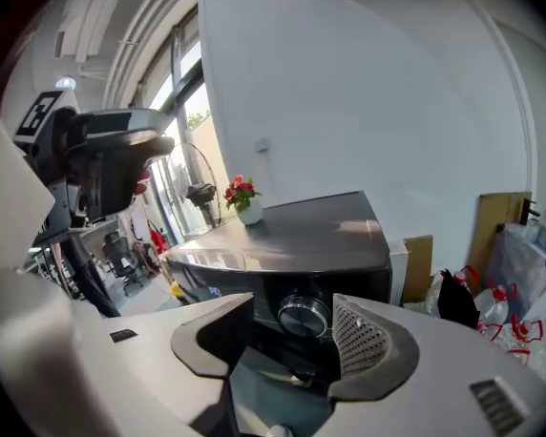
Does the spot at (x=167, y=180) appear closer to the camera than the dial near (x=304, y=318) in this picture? no
